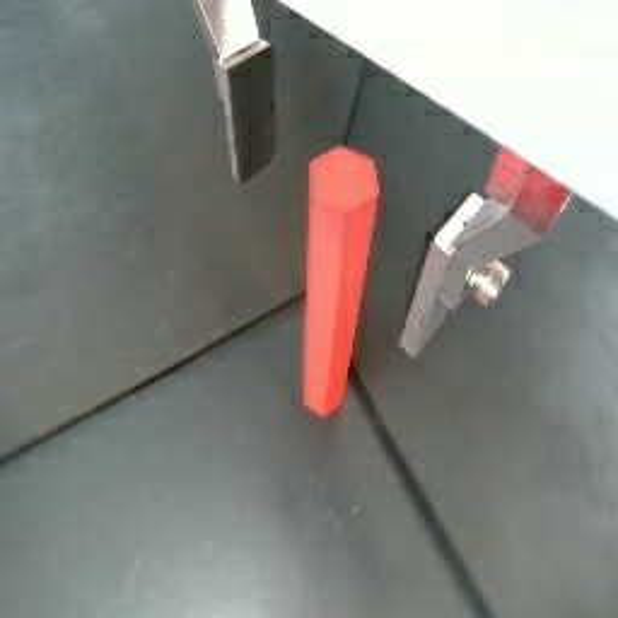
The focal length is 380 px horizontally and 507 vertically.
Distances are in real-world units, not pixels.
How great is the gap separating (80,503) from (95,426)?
1.59 inches

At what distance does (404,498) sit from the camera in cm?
25.2

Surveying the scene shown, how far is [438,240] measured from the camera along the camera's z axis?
0.098m

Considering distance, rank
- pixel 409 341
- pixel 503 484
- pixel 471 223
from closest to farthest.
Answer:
pixel 471 223 < pixel 409 341 < pixel 503 484

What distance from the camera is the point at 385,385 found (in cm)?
26.7

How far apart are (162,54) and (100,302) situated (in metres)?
0.136

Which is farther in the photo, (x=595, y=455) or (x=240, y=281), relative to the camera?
(x=240, y=281)

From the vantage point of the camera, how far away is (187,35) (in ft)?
0.859

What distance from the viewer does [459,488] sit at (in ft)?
0.753

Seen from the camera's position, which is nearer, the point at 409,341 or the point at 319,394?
the point at 409,341

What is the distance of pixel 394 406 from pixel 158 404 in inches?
6.74

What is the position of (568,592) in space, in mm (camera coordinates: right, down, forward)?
(138, 109, 194)

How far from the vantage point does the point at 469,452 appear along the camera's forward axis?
22.9 cm

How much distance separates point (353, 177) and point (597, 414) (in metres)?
0.159

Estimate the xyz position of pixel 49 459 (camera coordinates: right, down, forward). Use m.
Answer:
(-0.174, 0.077, 0.259)

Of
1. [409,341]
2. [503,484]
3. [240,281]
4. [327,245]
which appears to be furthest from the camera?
[240,281]

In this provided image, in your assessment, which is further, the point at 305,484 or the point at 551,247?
the point at 305,484

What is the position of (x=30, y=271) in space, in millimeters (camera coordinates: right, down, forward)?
(-177, -20, 244)

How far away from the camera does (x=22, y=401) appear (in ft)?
0.826

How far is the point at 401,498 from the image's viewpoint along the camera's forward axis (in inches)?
9.93

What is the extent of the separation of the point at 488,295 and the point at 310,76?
0.243 m

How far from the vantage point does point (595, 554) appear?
0.189m

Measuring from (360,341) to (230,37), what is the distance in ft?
0.656
